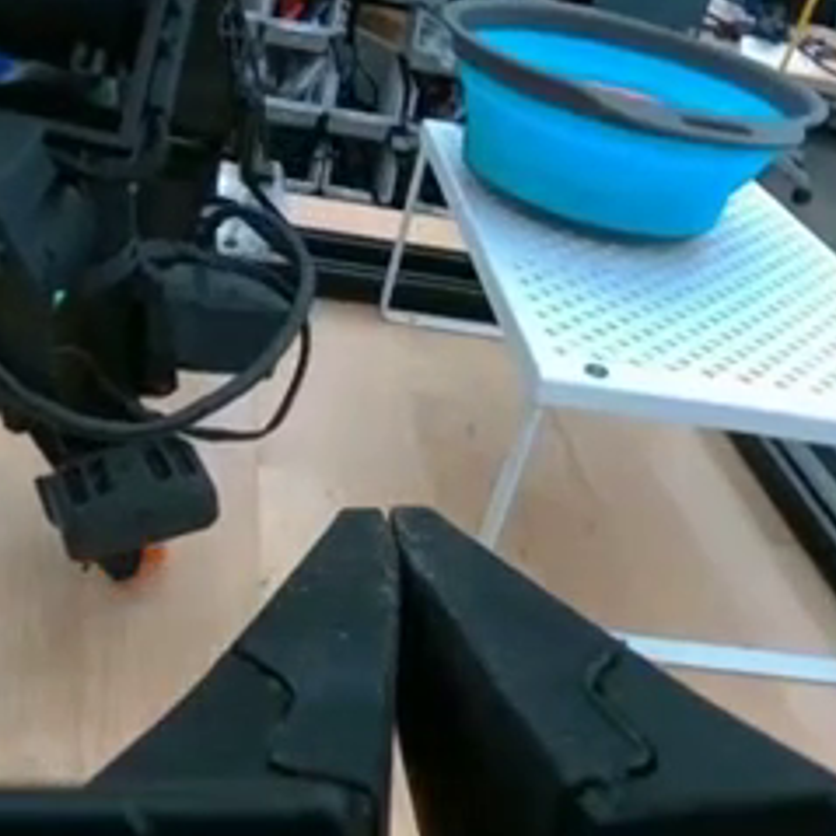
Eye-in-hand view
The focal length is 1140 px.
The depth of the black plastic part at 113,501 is 39 cm.
